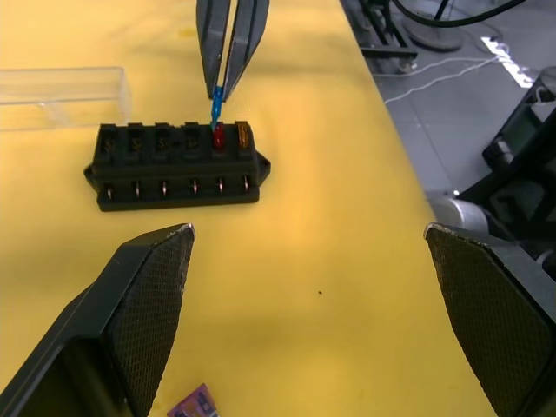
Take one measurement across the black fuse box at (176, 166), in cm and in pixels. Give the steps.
True size ~ 4.6 cm
Edges: (175, 126), (178, 206)
Size in pixels = sqrt((178 - 175)**2 + (206 - 126)**2) = 80 px
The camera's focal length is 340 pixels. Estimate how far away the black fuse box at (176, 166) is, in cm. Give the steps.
Depth = focal length * true size / size in pixels = 340 * 4.6 / 80 = 19.5 cm
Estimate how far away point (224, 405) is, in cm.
14.6
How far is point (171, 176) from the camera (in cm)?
18.6
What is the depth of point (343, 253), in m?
0.194
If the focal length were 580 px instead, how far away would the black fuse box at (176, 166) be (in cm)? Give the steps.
Depth = focal length * true size / size in pixels = 580 * 4.6 / 80 = 33.4 cm
